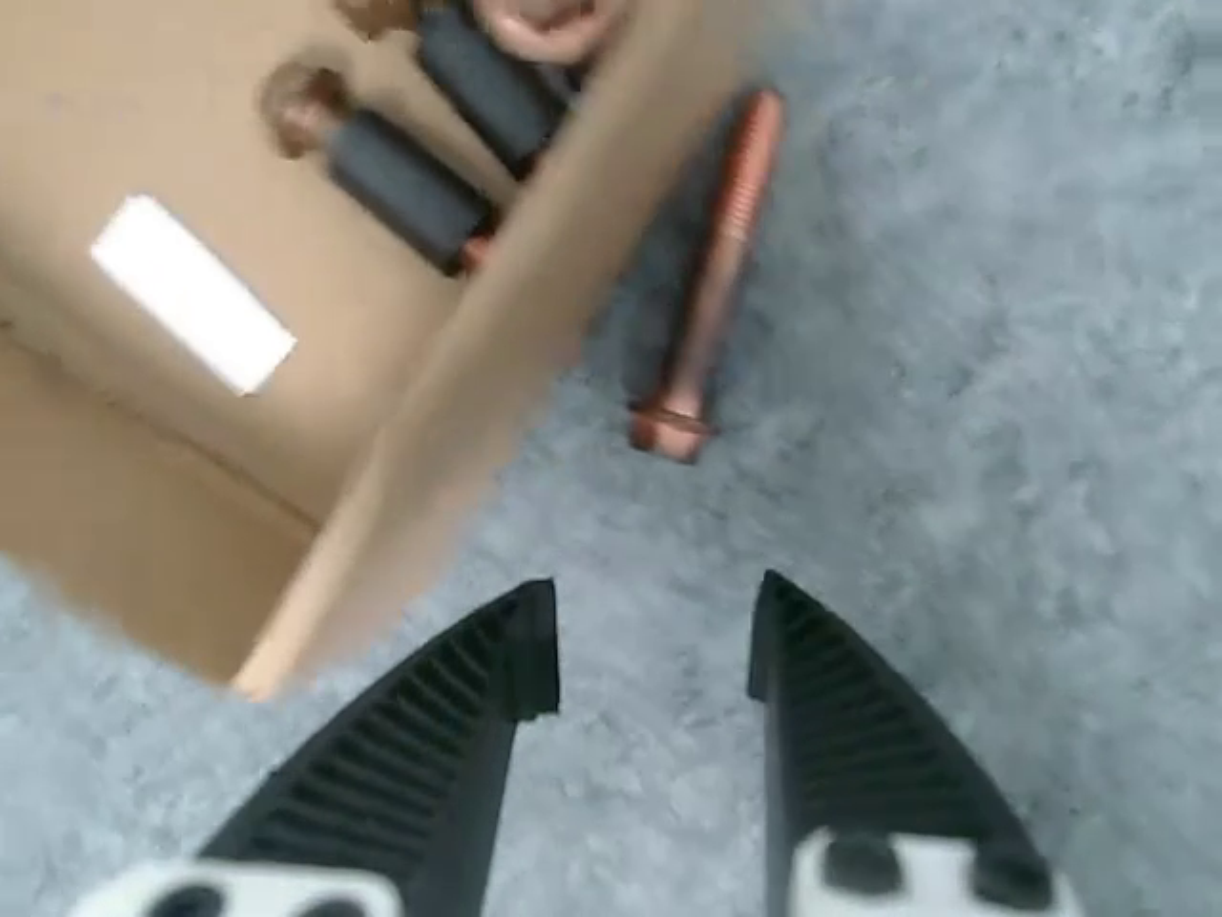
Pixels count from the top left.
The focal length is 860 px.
Prompt: I'm curious how wide the white label at (193, 291) is. (Unit: inches)
Response: roughly 0.8 inches

Prompt: Hey, which is nearer the camera, the bolt at (707, 287) or the white label at (193, 291)?
Response: the bolt

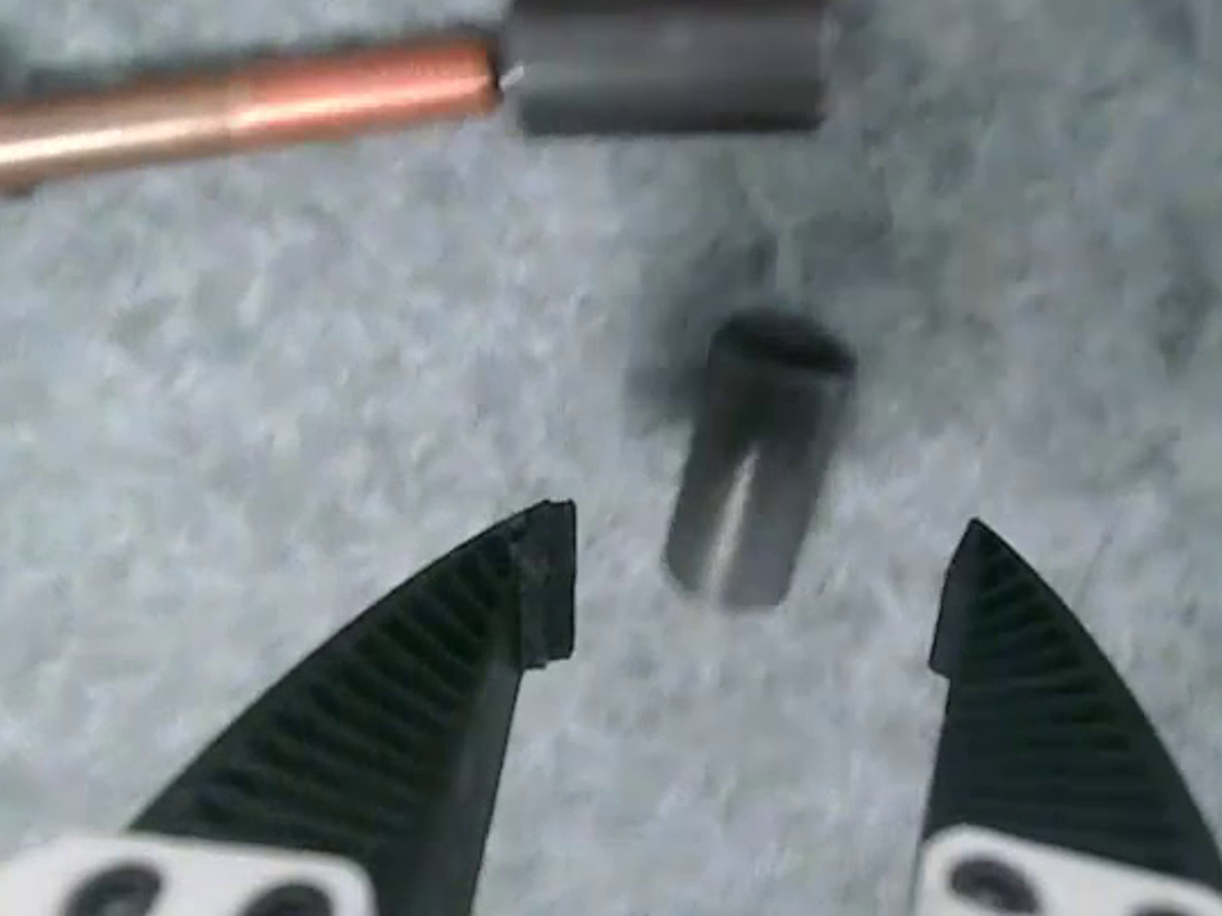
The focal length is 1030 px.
Prompt: I'm curious how wide the loose sleeve at (759, 458) is. (Unit: inches)
Response: roughly 0.7 inches

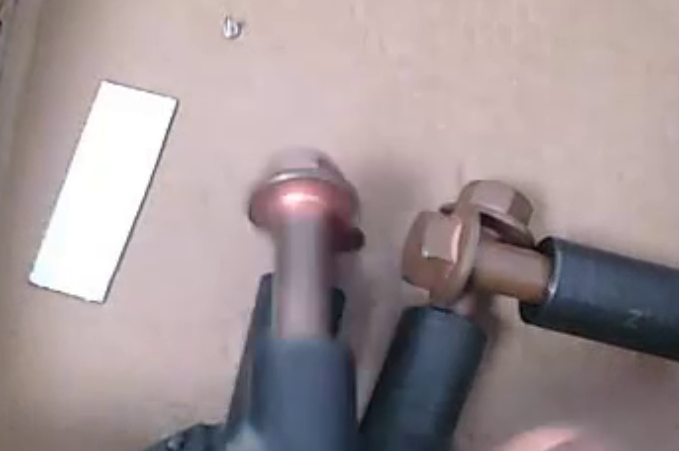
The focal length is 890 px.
Prompt: I'm curious how wide the white rectangular label at (107, 190) is. (Unit: inches)
Response: roughly 0.7 inches

